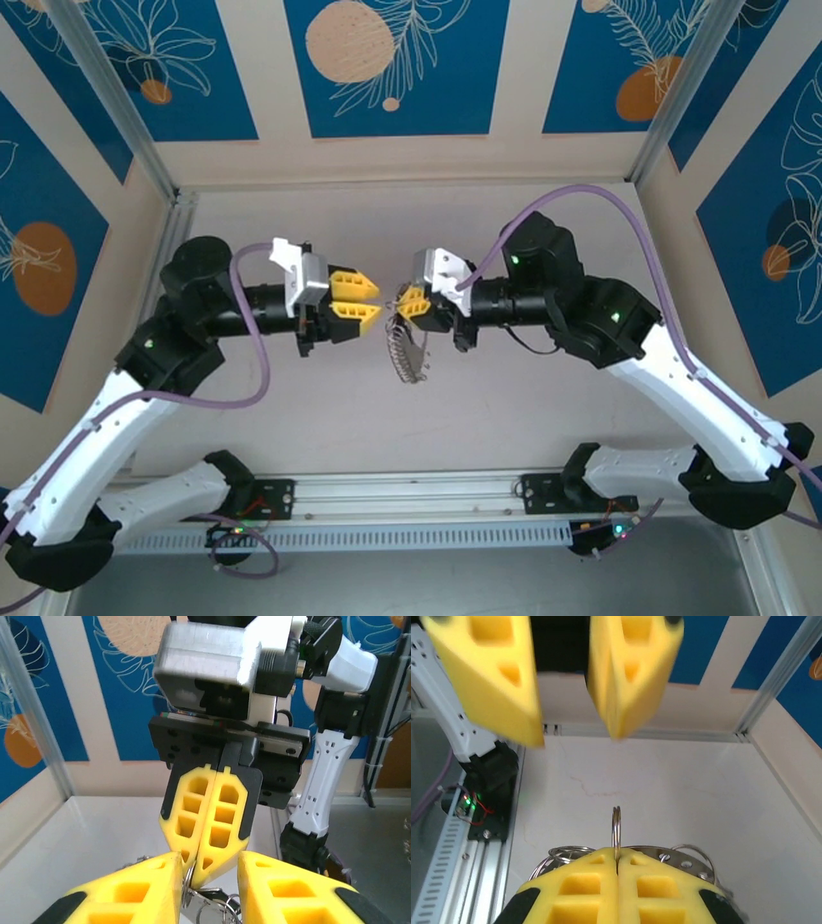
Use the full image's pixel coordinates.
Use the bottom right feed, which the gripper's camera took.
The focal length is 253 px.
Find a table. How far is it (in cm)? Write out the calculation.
Pixel: (668, 788)
Edge pixels: (517, 813), (817, 839)
Size in pixels = √((817 − 517)² + (839 − 813)²) = 301 px
Physical size ≈ 70.4 cm
Depth = focal length × physical size / size in pixels = 253 × 70.4 / 301 = 59.2 cm
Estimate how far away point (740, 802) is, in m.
0.645
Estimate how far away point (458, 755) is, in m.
0.404
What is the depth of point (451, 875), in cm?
42.6
